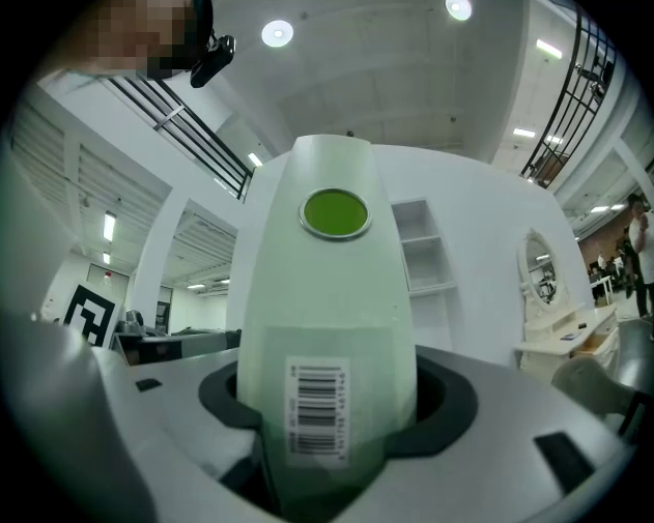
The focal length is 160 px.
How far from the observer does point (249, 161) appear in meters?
3.394

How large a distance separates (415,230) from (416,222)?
0.077m

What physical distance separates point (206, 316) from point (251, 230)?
15.741 ft

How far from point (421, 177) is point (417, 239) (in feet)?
2.886

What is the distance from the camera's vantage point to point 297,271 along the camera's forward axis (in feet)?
0.277

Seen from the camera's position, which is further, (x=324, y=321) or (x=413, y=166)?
(x=413, y=166)

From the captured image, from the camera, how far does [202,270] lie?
351.0cm

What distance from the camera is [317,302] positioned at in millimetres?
77

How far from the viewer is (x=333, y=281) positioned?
0.083 m

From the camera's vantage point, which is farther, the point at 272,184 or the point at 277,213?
the point at 272,184

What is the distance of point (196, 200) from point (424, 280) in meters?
2.328

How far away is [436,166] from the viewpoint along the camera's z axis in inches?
49.39

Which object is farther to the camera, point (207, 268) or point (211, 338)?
point (207, 268)

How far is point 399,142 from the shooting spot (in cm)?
339.9

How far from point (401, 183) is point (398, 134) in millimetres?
3401

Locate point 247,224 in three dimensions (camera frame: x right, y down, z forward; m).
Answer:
(-1.047, -0.486, 1.897)

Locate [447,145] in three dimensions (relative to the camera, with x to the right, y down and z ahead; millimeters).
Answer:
(3435, -3340, 3153)

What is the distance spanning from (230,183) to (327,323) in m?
2.877

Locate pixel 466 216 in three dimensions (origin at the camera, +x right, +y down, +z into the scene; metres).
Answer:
(1.163, -0.370, 1.006)

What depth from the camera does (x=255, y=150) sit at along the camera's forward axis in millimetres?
3249

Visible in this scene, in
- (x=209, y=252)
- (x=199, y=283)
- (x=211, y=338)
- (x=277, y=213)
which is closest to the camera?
(x=277, y=213)

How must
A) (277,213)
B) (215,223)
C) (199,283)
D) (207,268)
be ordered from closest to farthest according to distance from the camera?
1. (277,213)
2. (215,223)
3. (207,268)
4. (199,283)

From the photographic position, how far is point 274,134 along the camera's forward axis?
292.3 cm
